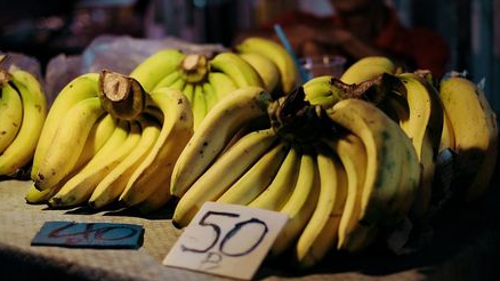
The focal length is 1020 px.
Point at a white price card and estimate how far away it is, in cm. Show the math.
Position in the image: (226, 240)
Endpoints: (164, 258), (287, 221)
Apparent size = √((287 − 164)² + (258 − 221)²) = 128 px
Real size ≈ 14.1 cm
Distance = focal length × real size ÷ apparent size = 1020 × 14.1 ÷ 128 = 112.4 cm
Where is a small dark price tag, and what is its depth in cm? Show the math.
Position in the image: (88, 235)
Endpoints: (35, 234), (139, 235)
Apparent size = √((139 − 35)² + (235 − 234)²) = 104 px
Real size ≈ 12.4 cm
Distance = focal length × real size ÷ apparent size = 1020 × 12.4 ÷ 104 = 121.6 cm
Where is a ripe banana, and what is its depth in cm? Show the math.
Position in the image: (470, 134)
Endpoints: (461, 78), (481, 194)
Apparent size = √((481 − 461)² + (194 − 78)²) = 118 px
Real size ≈ 15.1 cm
Distance = focal length × real size ÷ apparent size = 1020 × 15.1 ÷ 118 = 130.5 cm
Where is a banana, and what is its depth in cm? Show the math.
Position in the image: (376, 158)
Endpoints: (364, 101), (381, 221)
Apparent size = √((381 − 364)² + (221 − 101)²) = 121 px
Real size ≈ 12.9 cm
Distance = focal length × real size ÷ apparent size = 1020 × 12.9 ÷ 121 = 108.7 cm
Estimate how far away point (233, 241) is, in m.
1.124
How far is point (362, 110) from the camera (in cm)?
112.9
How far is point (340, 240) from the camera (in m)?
1.099
